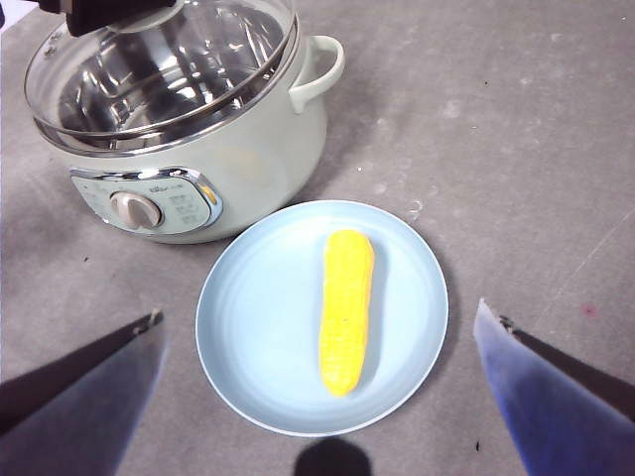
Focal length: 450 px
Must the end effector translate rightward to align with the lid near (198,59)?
no
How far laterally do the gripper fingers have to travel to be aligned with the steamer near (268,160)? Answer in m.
left 0.046 metres
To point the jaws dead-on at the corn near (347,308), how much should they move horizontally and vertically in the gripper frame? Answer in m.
right 0.017 metres, down 0.097 metres
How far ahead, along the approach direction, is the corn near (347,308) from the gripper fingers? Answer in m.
0.172 metres
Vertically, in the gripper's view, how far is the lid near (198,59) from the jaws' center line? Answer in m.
up 0.076 metres
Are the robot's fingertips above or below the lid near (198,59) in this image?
below
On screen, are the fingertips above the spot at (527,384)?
yes
